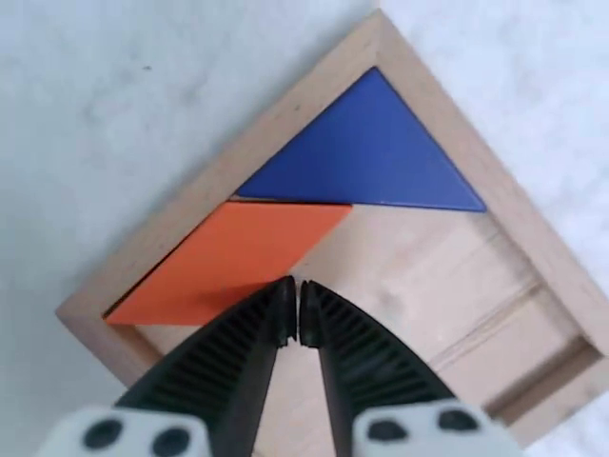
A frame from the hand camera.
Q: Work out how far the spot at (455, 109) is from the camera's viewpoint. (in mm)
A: About 112 mm.
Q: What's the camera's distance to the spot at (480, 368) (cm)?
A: About 13.4 cm.
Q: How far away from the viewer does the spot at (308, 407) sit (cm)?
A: About 13.5 cm.
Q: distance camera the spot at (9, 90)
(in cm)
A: About 11.6 cm.
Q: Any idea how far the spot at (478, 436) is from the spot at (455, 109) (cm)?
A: About 7.8 cm.
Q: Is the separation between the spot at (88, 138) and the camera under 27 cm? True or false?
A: True.
